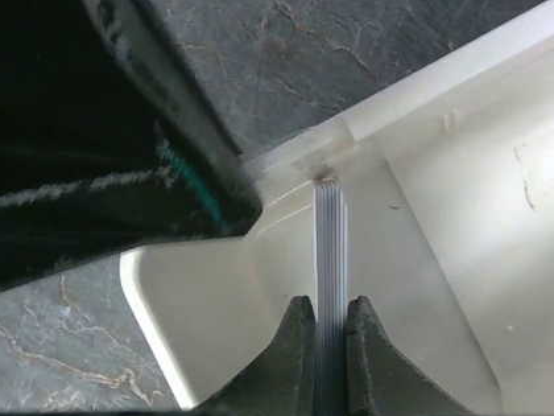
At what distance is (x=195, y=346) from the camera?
157 millimetres

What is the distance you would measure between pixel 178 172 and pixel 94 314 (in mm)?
129

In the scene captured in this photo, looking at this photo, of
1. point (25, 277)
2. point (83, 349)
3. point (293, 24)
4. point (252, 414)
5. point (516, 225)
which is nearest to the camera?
point (252, 414)

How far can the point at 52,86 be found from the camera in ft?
0.269

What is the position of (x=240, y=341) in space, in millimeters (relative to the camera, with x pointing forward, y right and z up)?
(175, -11, -41)

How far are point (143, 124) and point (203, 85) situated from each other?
11.3 cm

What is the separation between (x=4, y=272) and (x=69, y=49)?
4.4 cm

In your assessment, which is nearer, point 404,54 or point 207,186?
point 207,186

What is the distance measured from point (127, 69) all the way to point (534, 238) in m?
0.139

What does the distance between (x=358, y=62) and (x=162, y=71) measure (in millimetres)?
112

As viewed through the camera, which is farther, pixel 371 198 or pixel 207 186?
pixel 371 198

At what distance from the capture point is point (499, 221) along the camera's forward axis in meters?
0.177

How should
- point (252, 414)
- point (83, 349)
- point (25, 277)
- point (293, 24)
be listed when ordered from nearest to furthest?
point (252, 414) → point (25, 277) → point (293, 24) → point (83, 349)

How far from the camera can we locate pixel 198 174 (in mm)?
115

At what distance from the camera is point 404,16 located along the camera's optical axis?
0.186 metres

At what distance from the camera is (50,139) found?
89mm

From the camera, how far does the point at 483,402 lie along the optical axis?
0.177 m

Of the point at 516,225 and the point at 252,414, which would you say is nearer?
the point at 252,414

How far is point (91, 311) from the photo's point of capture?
0.220m

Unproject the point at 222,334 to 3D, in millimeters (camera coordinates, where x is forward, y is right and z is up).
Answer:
(169, -16, -38)

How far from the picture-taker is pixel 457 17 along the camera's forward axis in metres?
0.181

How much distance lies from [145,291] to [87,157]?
0.064m

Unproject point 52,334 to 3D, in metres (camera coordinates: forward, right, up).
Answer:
(0.226, -0.085, -0.049)
